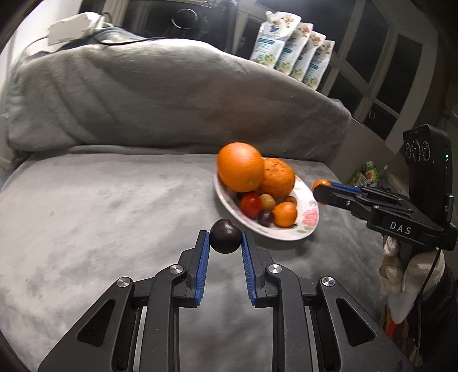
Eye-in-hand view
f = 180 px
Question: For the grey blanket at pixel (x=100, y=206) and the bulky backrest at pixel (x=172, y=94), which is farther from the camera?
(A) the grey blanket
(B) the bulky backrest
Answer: B

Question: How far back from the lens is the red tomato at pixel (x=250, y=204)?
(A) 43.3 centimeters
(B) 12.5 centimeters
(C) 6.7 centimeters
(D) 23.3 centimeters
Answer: D

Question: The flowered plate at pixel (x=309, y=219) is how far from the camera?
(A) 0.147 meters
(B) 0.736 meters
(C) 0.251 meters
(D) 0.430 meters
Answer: C

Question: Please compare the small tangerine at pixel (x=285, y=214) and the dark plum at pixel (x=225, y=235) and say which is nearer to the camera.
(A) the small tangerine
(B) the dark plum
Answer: B

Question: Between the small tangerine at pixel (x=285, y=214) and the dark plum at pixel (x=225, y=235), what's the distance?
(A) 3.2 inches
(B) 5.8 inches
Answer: B

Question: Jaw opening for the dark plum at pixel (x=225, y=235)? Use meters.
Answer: 0.023 meters

